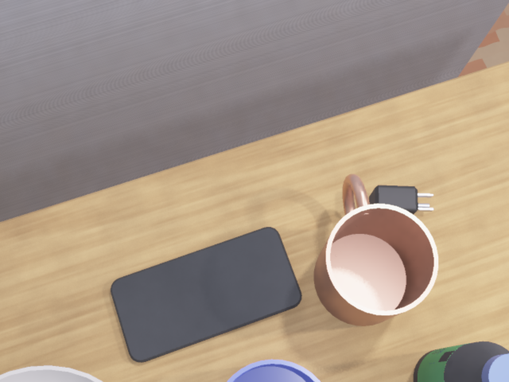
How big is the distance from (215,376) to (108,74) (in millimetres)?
554

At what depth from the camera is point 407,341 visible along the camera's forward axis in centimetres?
56.9

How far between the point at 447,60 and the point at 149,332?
1.026 m

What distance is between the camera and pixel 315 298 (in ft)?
1.896

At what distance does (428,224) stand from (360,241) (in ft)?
0.211

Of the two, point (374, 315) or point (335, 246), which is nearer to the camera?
point (374, 315)

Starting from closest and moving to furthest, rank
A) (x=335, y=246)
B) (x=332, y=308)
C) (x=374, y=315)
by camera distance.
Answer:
1. (x=374, y=315)
2. (x=332, y=308)
3. (x=335, y=246)

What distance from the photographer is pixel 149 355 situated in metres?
0.555

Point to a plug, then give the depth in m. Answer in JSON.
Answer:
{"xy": [400, 197], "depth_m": 0.568}

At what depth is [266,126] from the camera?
139.1 centimetres

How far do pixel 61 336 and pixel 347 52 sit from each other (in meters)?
0.786

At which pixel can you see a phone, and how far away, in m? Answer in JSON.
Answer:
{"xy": [204, 294], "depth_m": 0.570}

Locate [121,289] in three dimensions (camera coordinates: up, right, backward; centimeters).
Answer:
(-8.4, -11.3, -57.0)

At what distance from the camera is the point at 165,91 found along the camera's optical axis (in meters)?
1.082

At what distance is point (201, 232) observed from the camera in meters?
0.593

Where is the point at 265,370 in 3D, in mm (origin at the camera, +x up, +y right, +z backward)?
(-149, 9, -557)

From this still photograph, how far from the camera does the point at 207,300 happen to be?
1.865 ft

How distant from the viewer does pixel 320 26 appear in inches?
41.38
